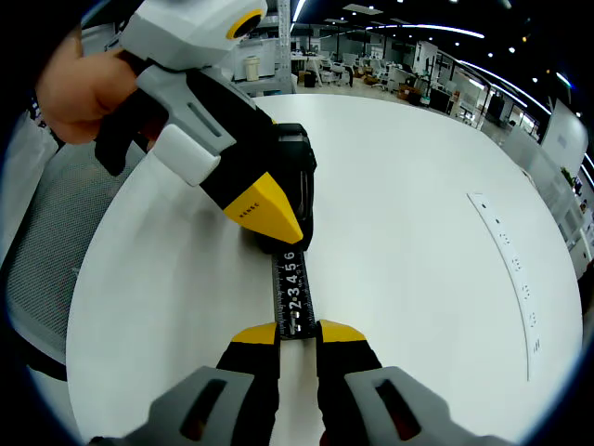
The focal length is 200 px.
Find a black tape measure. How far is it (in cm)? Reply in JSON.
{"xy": [293, 310], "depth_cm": 11.5}
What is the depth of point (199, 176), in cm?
8.1
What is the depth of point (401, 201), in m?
0.20
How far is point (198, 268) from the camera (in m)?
0.15
